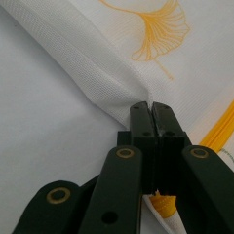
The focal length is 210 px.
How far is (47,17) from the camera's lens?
10.1 cm

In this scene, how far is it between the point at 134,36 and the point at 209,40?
6.2 cm

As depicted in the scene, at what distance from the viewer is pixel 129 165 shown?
67 mm

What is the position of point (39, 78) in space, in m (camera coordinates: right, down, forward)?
(-0.038, -0.019, 0.106)

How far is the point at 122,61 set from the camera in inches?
4.29

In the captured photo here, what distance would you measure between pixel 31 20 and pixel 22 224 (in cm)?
8.8

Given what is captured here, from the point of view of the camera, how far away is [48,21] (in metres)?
0.101

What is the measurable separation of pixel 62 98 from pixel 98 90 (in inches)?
0.70

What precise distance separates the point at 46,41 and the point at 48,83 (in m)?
0.020

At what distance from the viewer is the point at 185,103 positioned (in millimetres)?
144

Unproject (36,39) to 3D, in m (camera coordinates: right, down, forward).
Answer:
(-0.039, -0.038, 0.106)

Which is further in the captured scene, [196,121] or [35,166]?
[196,121]

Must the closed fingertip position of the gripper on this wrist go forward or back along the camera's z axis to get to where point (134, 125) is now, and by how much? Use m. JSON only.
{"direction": "back", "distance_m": 0.022}

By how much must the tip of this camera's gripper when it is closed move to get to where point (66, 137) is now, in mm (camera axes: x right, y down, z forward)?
(-43, 9, 5)

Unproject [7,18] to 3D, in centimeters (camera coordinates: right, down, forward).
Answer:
(-5.4, -4.8, 10.7)

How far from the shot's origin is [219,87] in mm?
160

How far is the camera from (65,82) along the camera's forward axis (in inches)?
4.32

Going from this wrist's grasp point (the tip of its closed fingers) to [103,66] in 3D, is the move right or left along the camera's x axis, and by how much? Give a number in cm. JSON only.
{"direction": "left", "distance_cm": 2.2}

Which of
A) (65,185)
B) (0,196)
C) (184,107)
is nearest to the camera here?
(65,185)

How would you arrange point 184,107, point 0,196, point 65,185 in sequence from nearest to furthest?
point 65,185, point 0,196, point 184,107

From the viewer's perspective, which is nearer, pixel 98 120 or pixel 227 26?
pixel 98 120

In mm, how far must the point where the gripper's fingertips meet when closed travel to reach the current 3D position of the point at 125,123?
12

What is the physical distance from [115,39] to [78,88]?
4.9cm

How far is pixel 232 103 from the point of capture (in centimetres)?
15.7

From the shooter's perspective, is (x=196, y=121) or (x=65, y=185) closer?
(x=65, y=185)

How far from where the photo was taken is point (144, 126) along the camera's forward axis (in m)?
0.087

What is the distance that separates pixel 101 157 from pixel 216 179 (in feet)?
0.190
